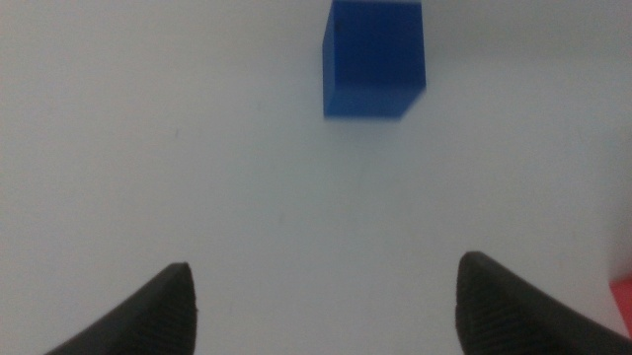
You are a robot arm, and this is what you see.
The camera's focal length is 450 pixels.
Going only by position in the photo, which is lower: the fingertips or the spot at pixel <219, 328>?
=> The spot at pixel <219, 328>.
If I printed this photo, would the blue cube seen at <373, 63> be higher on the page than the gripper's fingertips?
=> Yes.
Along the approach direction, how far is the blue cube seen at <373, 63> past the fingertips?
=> 14.7 cm.
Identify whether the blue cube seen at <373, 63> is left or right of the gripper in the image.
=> Right.
